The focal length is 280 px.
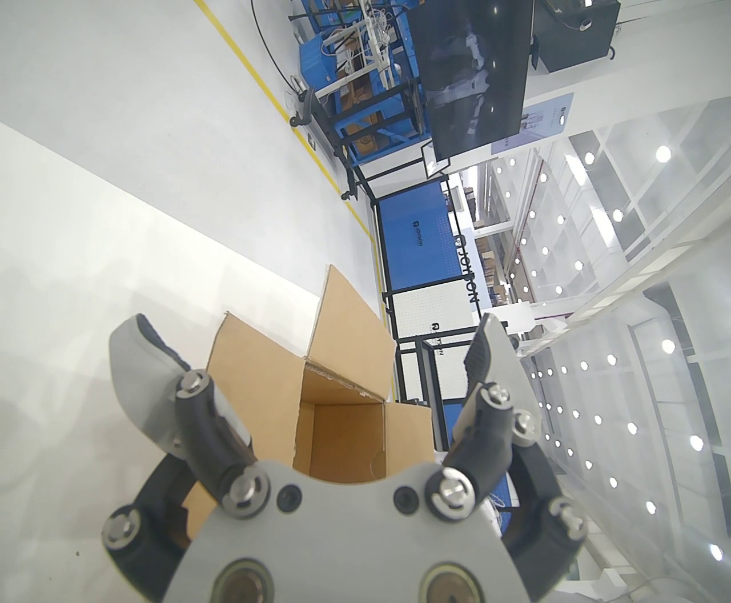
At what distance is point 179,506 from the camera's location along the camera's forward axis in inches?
2.98

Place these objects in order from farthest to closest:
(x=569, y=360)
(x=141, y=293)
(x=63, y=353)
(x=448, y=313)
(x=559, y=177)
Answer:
1. (x=569, y=360)
2. (x=559, y=177)
3. (x=448, y=313)
4. (x=141, y=293)
5. (x=63, y=353)

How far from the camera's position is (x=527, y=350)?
5.414 meters

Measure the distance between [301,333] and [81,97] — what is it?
109.8cm

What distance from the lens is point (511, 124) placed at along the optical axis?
7.701ft

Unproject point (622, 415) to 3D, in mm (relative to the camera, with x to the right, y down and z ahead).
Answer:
(4243, 1693, 3944)

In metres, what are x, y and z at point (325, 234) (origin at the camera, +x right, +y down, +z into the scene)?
(-0.205, -0.600, 2.307)

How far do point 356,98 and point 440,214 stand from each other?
1626 mm

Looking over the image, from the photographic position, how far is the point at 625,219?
3352mm

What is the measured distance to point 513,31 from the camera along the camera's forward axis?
5.540 ft

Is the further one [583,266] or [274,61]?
[583,266]

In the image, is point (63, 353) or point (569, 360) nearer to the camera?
point (63, 353)

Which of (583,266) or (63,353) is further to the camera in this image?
(583,266)

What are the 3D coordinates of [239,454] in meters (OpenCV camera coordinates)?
(-0.028, 0.038, 0.070)

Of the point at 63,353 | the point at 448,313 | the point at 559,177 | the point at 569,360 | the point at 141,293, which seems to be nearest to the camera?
the point at 63,353

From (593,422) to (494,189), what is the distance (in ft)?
15.039

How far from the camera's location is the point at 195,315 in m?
0.355

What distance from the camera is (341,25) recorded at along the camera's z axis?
8.806ft

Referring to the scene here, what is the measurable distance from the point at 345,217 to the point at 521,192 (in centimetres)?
371.5

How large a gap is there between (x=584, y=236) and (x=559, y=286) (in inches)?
41.22

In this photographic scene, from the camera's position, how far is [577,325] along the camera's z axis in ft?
14.792

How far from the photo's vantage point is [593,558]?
375.8 centimetres

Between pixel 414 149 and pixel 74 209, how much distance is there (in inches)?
137.34
